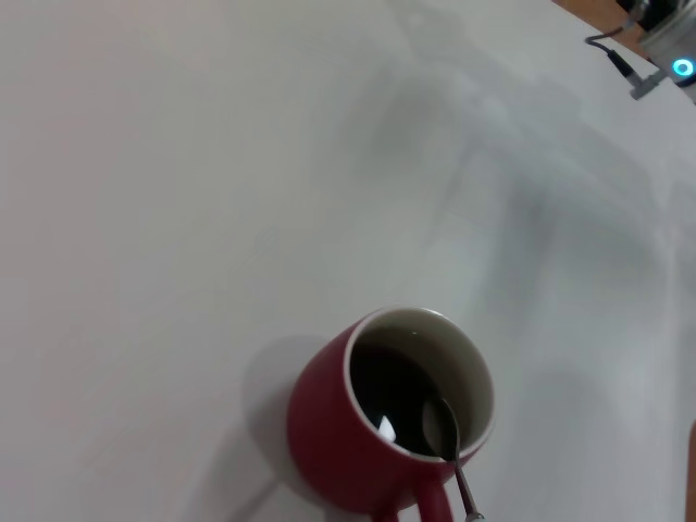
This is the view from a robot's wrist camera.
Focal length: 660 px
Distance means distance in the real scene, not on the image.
[request] Give me the direct distance from pixel (288, 233) to pixel (117, 223).
[reply] Pixel (288, 233) and pixel (117, 223) sit about 106 mm from each other.
[request] Is pixel (301, 286) out past 250 mm from the camera? Write 1 for yes and 0 for no.
[reply] 1
[request] depth from camera for pixel (117, 223)
[reply] Relative to the camera, pixel (117, 223) sits at a depth of 394 mm.
